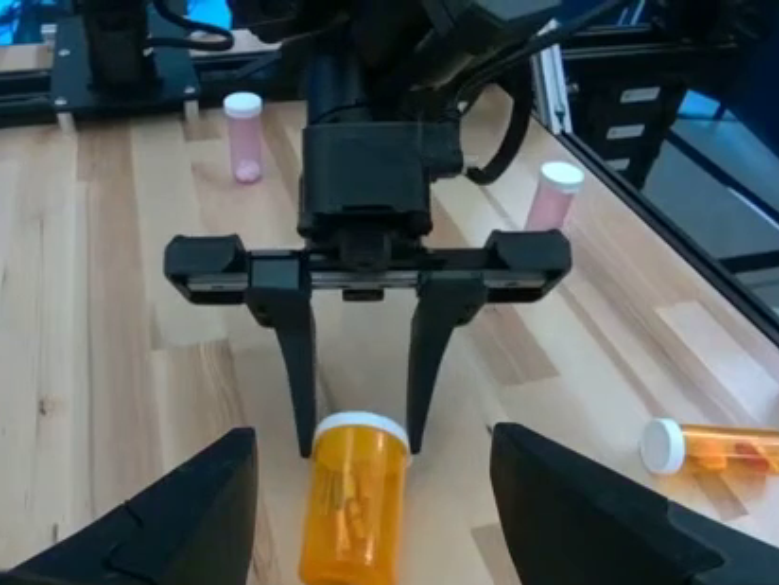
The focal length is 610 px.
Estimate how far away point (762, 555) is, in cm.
6.1
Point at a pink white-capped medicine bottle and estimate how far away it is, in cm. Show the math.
Location: (242, 103)
Edge pixels: (242, 93), (242, 182)
Span in pixels = 182 - 93 = 89 px
True span ≈ 6.4 cm
Distance = focal length × true span / span in pixels = 610 × 6.4 / 89 = 43.9 cm
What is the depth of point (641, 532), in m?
0.066
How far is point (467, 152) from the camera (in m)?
0.521
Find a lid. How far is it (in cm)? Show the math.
Location: (662, 443)
Edge pixels: (661, 419), (661, 474)
Span in pixels = 474 - 419 = 55 px
True span ≈ 2.7 cm
Distance = focal length × true span / span in pixels = 610 × 2.7 / 55 = 29.9 cm
